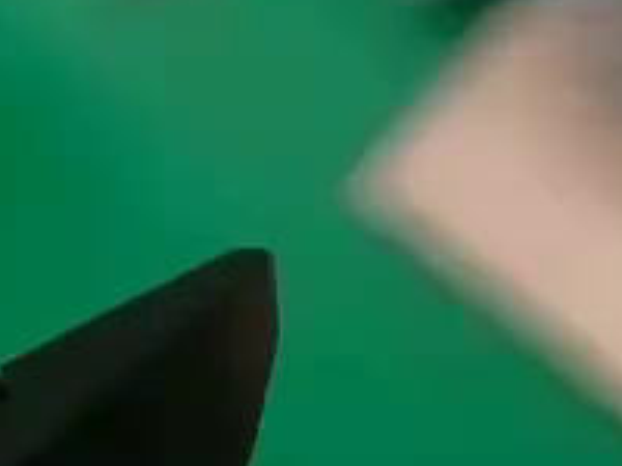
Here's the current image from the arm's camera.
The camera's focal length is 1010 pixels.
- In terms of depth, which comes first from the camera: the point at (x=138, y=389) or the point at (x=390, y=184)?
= point at (x=138, y=389)
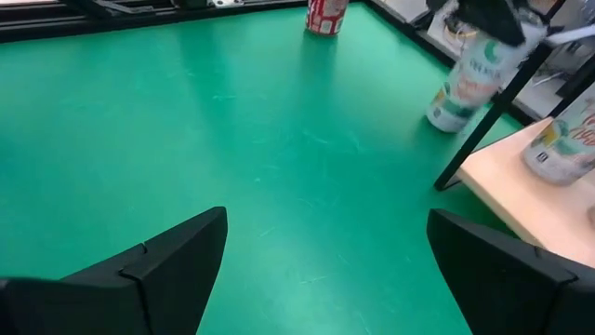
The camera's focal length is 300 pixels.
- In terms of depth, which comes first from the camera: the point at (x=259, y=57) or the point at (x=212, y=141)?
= point at (x=212, y=141)
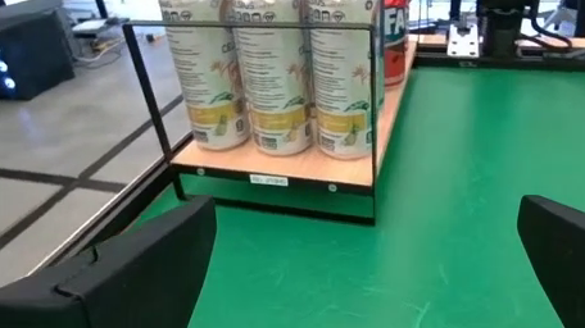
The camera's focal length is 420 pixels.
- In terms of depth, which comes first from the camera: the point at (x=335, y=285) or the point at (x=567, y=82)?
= point at (x=335, y=285)
